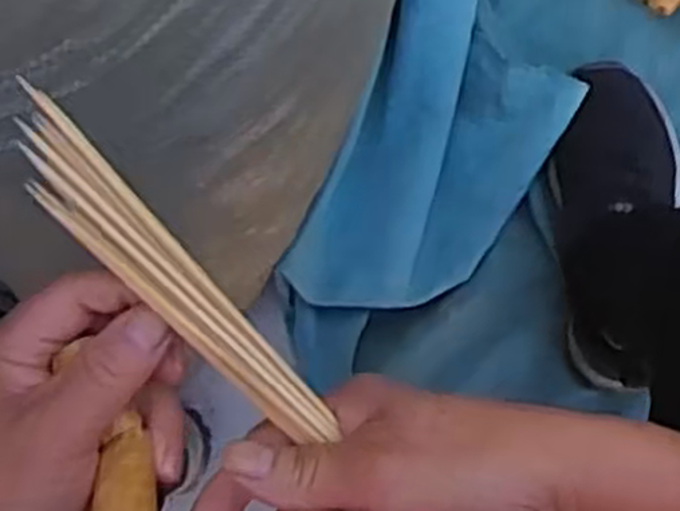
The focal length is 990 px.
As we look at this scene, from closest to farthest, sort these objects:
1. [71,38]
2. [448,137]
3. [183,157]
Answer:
1. [71,38]
2. [183,157]
3. [448,137]

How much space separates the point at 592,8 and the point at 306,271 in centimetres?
30.4

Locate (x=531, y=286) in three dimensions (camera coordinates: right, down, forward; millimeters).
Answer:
(148, 24, 767)

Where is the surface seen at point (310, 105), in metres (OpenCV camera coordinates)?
(-0.018, -0.092, 0.615)

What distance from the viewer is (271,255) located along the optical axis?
0.708 meters

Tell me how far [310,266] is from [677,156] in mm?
292

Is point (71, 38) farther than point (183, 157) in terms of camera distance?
No

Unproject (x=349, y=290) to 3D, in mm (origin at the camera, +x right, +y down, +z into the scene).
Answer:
(7, 27, 771)

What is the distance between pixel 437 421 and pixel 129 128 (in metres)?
0.251

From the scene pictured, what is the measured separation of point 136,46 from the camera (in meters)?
0.456

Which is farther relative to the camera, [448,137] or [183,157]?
[448,137]

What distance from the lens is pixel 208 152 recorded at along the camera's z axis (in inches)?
22.31

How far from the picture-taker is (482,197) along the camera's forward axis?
0.772 metres

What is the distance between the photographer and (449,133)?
76.9cm

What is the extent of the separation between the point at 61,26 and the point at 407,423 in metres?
0.220

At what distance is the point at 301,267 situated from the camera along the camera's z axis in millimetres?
765

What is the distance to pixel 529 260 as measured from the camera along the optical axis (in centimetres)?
76.7

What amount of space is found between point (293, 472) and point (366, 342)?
44.5cm

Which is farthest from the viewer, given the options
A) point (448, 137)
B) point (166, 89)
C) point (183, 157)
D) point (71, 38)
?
point (448, 137)

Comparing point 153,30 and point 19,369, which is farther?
point 153,30

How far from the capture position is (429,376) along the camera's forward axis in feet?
2.544

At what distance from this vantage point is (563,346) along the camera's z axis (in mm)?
763

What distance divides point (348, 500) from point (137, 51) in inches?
9.42
